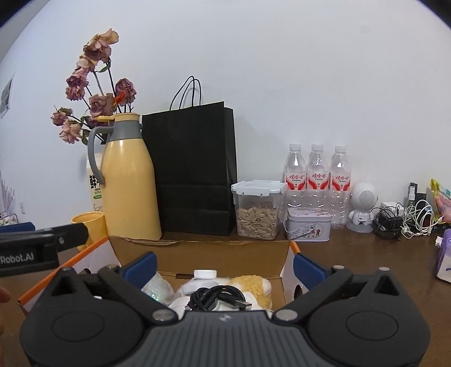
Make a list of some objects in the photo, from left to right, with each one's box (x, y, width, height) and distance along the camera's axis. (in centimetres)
1. cardboard box: [18, 237, 285, 77], 33.6 cm
2. dried pink flower: [51, 112, 17, 14], 49.1 cm
3. dried pink flower: [59, 120, 22, 24], 44.7 cm
4. dried pink flower: [65, 87, 20, 14], 44.9 cm
5. dried pink flower: [66, 68, 23, 20], 36.5 cm
6. yellow mug: [71, 211, 37, 40], 42.2 cm
7. dried pink flower: [76, 54, 22, 18], 40.5 cm
8. yellow thermos jug: [87, 113, 75, 127], 41.1 cm
9. dried pink flower: [89, 93, 25, 24], 41.9 cm
10. dried pink flower: [115, 78, 22, 28], 42.5 cm
11. black paper bag: [142, 102, 95, 133], 50.2 cm
12. black coiled cable: [186, 285, 65, 26], 17.4 cm
13. yellow plush toy: [228, 275, 44, 35], 22.2 cm
14. clear plastic container: [231, 180, 57, 61], 46.8 cm
15. plastic water bottle: [282, 144, 24, 65], 51.4 cm
16. plastic water bottle: [307, 144, 23, 46], 50.2 cm
17. plastic water bottle: [329, 146, 22, 82], 48.9 cm
18. white robot figurine: [347, 182, 31, 51], 46.6 cm

